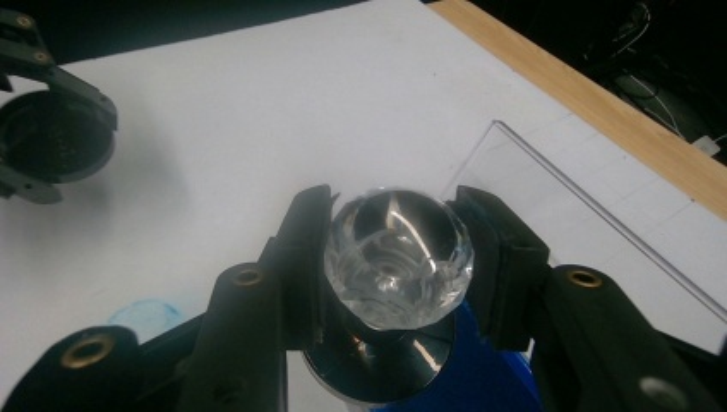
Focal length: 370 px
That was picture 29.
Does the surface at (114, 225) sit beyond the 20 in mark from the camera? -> no
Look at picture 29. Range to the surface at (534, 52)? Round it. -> ~18 in
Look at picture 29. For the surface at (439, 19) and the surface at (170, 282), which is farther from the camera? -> the surface at (439, 19)
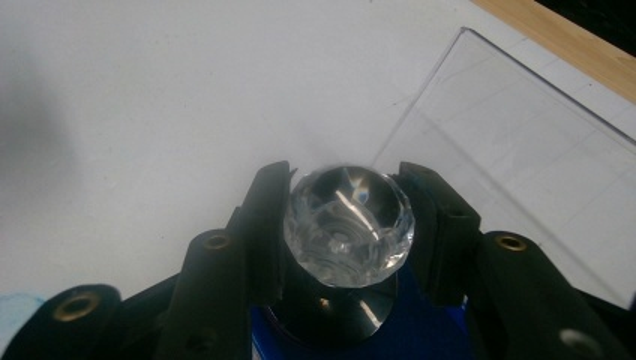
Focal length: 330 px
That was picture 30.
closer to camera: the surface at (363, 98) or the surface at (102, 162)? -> the surface at (102, 162)
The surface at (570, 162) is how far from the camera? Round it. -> ~8 in
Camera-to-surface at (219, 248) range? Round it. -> ~3 in
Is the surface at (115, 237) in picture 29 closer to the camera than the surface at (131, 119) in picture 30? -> no
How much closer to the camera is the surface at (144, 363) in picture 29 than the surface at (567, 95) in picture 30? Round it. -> 7 in
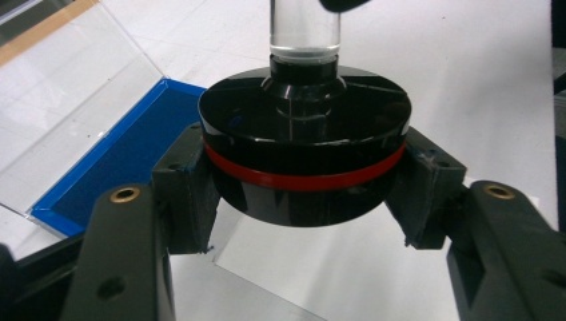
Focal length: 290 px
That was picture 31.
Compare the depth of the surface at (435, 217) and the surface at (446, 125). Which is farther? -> the surface at (446, 125)
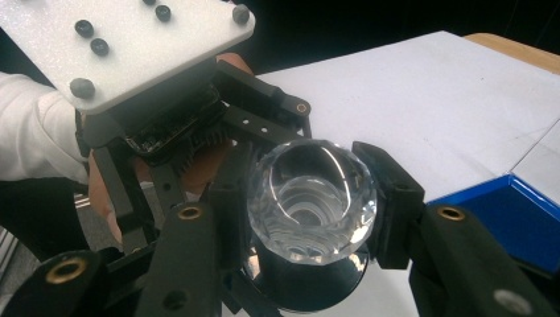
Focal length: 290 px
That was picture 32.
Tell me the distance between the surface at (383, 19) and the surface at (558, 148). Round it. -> ~41 in
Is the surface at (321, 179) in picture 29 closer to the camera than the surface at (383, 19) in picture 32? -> yes
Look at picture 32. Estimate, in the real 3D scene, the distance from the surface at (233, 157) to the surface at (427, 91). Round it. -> ~14 in
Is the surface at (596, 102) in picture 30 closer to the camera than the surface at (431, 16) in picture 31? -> yes
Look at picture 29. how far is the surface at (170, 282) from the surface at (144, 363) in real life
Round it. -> ~7 in
